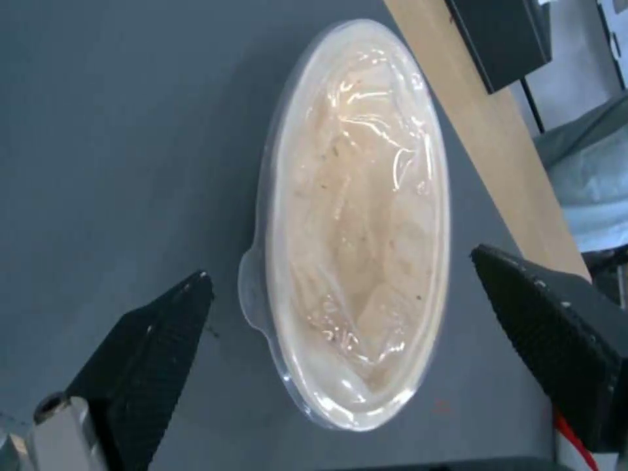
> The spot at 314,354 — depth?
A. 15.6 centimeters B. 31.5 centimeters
A.
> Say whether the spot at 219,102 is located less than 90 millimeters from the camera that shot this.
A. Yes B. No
B.
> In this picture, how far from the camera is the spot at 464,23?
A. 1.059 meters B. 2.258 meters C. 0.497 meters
C.
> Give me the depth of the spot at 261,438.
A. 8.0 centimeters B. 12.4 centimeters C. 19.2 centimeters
C.
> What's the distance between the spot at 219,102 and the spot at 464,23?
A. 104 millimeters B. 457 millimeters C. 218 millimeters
B.
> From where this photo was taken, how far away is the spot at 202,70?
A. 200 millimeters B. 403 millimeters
A.
